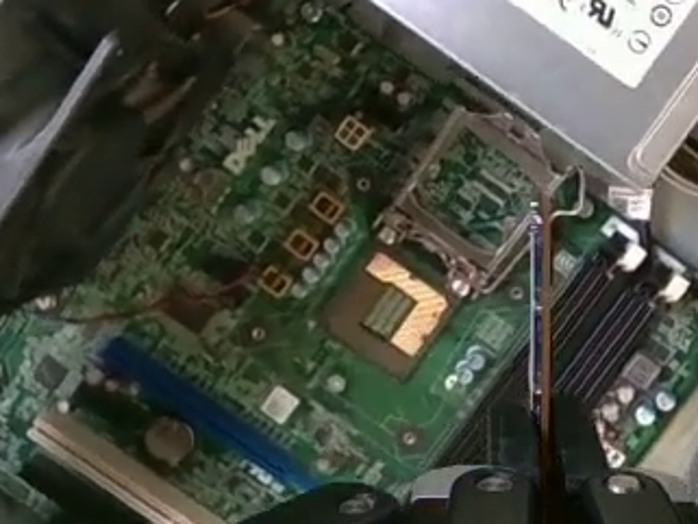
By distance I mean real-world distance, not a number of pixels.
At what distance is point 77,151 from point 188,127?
0.07 m

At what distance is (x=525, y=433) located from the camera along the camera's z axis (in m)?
0.15

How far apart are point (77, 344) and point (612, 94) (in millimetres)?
263

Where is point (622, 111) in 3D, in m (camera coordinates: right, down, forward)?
(0.062, -0.034, 0.187)

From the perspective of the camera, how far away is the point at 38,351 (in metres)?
0.38

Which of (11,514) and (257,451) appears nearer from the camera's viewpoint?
(257,451)

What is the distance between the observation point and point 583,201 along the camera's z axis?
32.9 cm

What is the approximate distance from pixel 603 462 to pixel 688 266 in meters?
0.22

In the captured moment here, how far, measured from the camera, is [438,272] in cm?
34.3

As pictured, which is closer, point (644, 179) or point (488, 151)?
point (644, 179)

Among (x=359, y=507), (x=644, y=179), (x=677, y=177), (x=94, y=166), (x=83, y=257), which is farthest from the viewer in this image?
(x=677, y=177)

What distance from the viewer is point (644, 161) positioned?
188mm

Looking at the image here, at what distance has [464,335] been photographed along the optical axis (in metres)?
0.35

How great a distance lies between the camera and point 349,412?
36.2 cm

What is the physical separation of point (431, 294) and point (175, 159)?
0.380ft

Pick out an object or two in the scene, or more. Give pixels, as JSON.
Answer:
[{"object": "ram", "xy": [538, 314]}]

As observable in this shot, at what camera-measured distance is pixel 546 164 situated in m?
0.30

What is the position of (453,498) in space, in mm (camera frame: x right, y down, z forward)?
(14, 32, 118)
